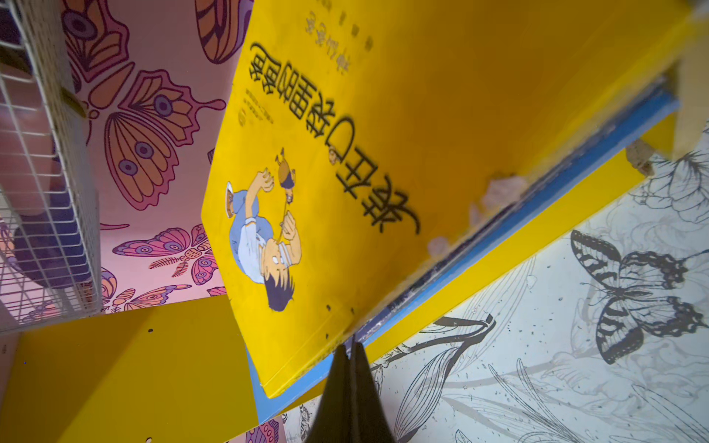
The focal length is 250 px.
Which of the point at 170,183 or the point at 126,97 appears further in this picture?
the point at 170,183

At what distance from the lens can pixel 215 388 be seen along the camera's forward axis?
365 millimetres

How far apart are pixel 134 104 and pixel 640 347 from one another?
498mm

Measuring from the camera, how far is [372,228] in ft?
0.269

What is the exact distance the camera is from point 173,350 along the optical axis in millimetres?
369

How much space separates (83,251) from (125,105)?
0.177m

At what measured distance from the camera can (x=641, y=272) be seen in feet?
0.563

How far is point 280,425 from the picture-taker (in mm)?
664

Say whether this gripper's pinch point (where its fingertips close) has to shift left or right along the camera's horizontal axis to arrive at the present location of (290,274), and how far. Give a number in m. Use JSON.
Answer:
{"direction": "left", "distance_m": 0.026}

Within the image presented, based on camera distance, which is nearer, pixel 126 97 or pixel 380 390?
pixel 126 97

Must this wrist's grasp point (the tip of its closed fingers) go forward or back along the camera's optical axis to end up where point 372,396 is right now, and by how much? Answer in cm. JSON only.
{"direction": "back", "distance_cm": 2.6}

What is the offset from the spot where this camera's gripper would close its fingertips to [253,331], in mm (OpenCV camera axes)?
(-55, 15, 55)

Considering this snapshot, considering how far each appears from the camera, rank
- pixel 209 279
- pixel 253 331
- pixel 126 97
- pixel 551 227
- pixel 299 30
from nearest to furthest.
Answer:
pixel 299 30
pixel 253 331
pixel 551 227
pixel 126 97
pixel 209 279

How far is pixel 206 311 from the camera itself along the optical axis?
423 mm

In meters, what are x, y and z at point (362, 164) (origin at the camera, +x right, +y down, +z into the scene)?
(0.005, -0.016, 0.082)

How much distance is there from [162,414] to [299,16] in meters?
0.446

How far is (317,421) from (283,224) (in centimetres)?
7.6

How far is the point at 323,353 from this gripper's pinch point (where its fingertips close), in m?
0.018

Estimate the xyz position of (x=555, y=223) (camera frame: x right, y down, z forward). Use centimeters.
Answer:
(16.7, 0.6, 20.0)

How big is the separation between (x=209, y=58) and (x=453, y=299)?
1.183 feet

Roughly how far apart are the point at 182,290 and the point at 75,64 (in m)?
0.523

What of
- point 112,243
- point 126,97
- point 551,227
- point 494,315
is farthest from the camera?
point 112,243

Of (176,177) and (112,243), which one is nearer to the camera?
(176,177)

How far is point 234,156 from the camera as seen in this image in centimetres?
14.7

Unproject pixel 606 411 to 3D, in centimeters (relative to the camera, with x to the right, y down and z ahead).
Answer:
(19.2, 13.6, 18.5)

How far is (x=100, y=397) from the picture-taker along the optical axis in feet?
1.007

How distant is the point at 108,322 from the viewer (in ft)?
1.161
